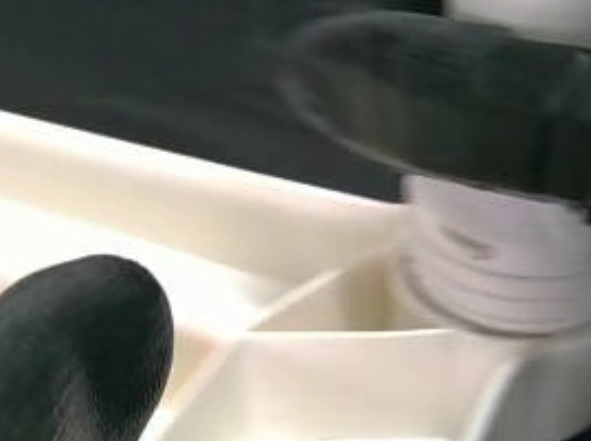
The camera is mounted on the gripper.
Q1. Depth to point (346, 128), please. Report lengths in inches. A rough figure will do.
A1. Somewhere near 5 inches.

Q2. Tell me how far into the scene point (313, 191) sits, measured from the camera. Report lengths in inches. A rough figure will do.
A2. The depth is 8 inches.

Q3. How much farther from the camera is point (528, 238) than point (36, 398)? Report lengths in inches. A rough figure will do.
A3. 3 inches farther.

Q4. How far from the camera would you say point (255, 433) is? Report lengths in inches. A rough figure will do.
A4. I'd say 7 inches.

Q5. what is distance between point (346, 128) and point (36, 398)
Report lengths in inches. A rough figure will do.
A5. Looks like 3 inches.

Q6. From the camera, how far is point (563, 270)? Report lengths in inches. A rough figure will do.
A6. The depth is 6 inches.

